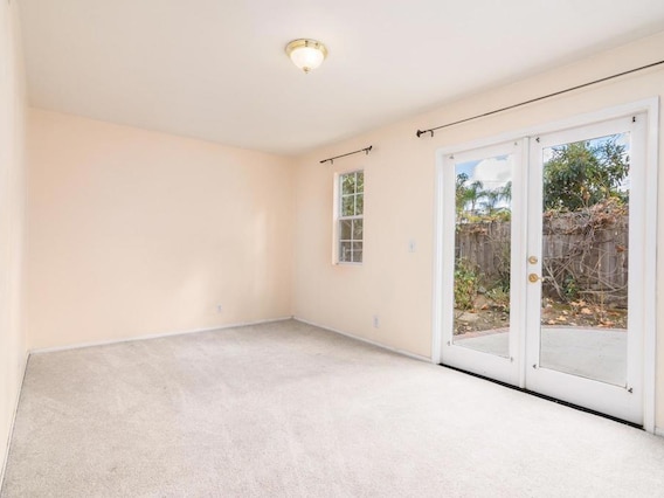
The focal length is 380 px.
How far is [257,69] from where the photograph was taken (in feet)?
9.75

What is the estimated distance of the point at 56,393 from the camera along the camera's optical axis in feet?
9.48

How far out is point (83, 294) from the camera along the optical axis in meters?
4.16

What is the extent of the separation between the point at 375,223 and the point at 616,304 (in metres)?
2.39

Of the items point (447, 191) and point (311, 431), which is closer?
point (311, 431)

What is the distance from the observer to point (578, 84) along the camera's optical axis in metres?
2.76

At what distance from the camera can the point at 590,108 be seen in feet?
8.85

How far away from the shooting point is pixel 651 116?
2.41 meters

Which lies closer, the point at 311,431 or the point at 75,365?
the point at 311,431

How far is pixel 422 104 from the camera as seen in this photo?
3638 millimetres

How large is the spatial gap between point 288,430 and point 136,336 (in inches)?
116

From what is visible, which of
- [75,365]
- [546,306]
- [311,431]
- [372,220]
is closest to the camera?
[311,431]

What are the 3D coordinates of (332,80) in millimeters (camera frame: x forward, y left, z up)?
(3139, -5, 1382)

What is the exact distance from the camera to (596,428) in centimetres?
241

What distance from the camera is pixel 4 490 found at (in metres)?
1.77

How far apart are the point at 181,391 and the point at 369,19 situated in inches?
115

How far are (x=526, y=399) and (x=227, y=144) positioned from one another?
4427 mm

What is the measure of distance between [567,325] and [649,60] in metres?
1.86

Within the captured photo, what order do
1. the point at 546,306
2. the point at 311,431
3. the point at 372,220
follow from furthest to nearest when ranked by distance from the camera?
1. the point at 372,220
2. the point at 546,306
3. the point at 311,431

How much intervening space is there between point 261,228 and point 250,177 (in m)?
0.74

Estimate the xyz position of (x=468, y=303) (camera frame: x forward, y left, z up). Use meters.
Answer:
(3.57, -1.27, -0.51)

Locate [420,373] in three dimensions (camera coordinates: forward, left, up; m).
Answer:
(3.44, -0.79, -1.12)

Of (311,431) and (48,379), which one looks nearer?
(311,431)
